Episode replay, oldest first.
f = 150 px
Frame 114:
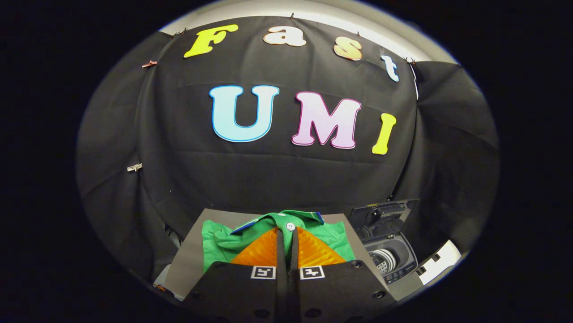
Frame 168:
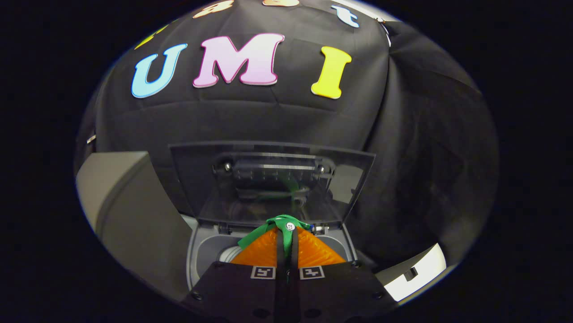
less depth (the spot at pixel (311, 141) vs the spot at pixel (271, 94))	The spot at pixel (271, 94)
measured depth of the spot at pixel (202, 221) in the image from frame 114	11 inches
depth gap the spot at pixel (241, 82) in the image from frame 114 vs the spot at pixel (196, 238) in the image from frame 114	13 inches
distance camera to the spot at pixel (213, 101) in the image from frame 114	22 inches
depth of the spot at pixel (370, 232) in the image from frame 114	19 inches
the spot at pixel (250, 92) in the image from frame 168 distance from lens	20 inches
